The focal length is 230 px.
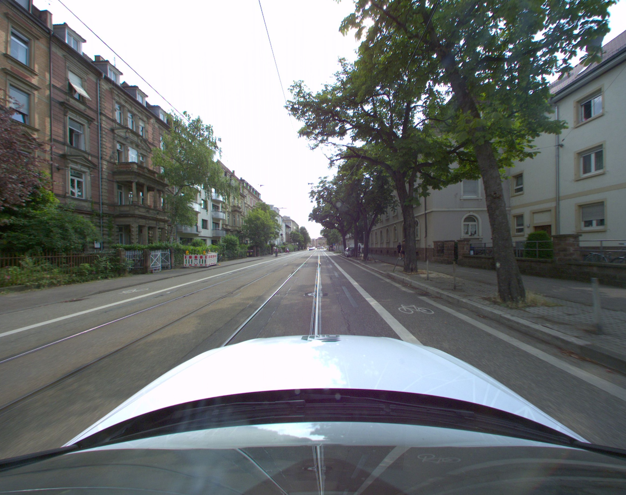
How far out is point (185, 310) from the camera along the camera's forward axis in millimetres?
5951

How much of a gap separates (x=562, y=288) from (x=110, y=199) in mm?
27426

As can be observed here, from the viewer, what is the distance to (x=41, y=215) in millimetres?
12303

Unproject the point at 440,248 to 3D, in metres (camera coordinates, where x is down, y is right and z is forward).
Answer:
(0.16, 9.32, 17.67)

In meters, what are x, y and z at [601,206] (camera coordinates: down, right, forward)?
(-2.11, 15.18, 12.53)

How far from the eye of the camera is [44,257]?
11336mm

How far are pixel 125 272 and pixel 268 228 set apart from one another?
3314 centimetres

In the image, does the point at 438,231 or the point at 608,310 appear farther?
the point at 438,231

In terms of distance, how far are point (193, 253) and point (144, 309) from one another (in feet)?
52.5

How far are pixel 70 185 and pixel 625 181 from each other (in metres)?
32.3

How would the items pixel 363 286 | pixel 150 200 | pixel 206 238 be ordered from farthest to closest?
pixel 206 238 > pixel 150 200 > pixel 363 286

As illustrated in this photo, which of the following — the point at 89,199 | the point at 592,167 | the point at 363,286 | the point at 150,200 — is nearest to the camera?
the point at 363,286

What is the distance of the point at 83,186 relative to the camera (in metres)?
17.3

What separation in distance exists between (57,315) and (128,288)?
14.6 feet

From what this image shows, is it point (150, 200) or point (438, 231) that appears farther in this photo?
point (150, 200)

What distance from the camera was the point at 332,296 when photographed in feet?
24.0

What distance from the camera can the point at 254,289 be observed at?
28.1 ft

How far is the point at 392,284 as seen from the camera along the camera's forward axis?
976 cm

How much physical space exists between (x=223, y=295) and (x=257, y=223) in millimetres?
36790

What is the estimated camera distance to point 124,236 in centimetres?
2059

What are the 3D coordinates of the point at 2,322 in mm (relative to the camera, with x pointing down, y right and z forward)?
(1728, -7184, 5347)

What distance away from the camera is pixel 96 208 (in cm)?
1810

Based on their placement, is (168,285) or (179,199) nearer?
(168,285)
